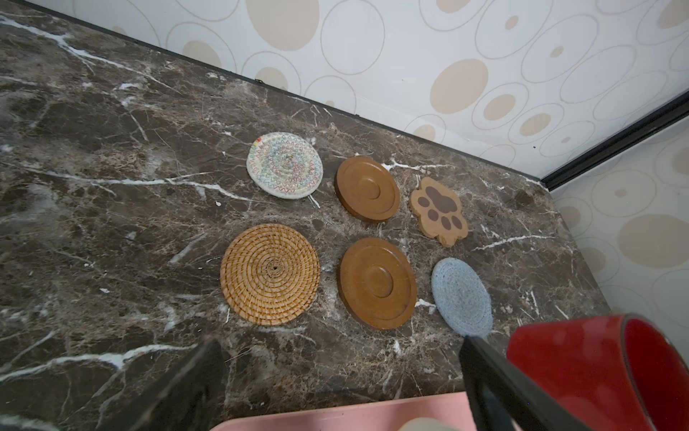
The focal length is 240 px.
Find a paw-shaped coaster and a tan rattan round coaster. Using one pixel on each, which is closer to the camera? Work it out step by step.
Paw-shaped coaster: pixel (434, 201), depth ≈ 42.4 cm
Tan rattan round coaster: pixel (269, 267), depth ≈ 26.8 cm
Depths: 26.8 < 42.4
Answer: tan rattan round coaster
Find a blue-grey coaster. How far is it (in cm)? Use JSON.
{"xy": [460, 295], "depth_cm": 34.9}
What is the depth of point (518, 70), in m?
0.441
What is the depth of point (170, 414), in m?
0.067
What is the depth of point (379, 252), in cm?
32.7
